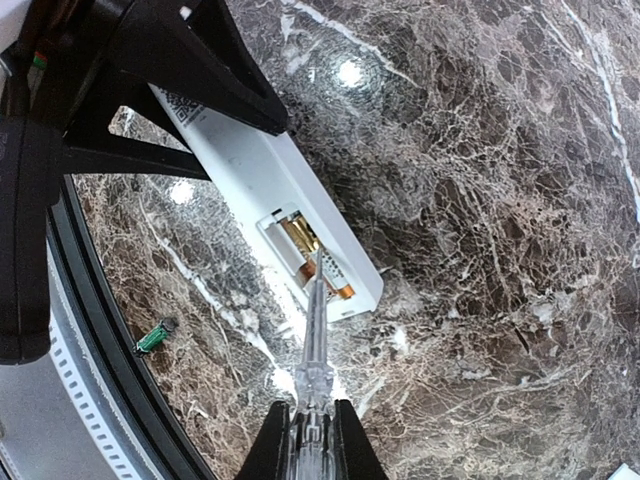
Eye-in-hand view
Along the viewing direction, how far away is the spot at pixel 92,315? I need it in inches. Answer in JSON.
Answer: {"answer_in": 9.0}
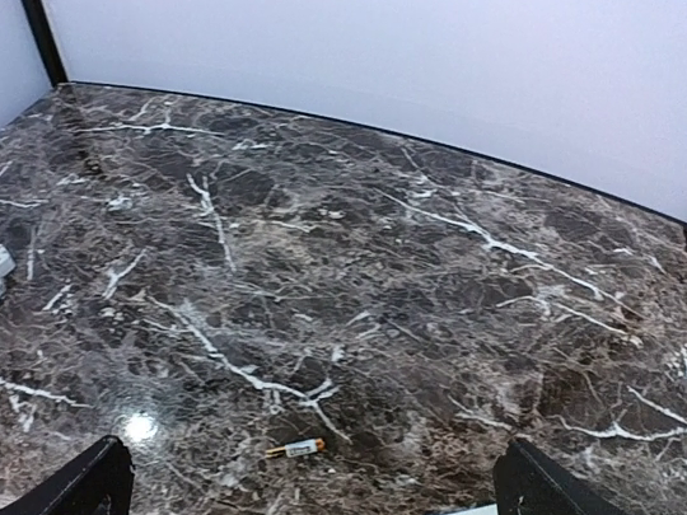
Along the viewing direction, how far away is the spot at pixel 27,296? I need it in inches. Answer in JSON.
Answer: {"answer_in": 15.0}
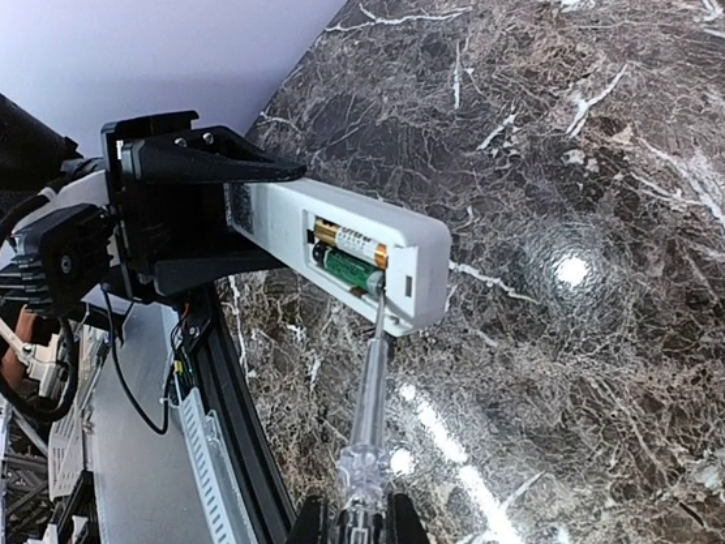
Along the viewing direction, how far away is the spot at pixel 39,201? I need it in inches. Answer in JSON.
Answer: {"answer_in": 6.3}
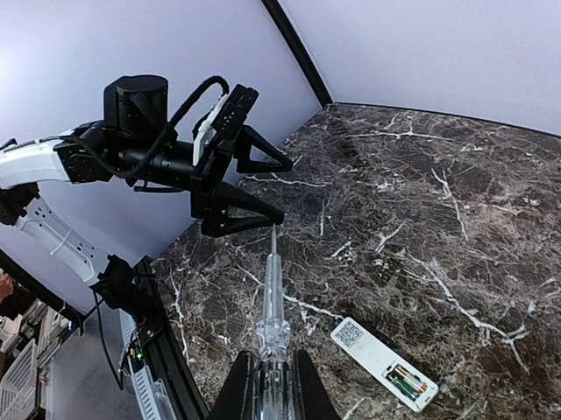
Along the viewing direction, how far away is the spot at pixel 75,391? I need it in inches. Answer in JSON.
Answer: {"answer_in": 20.5}
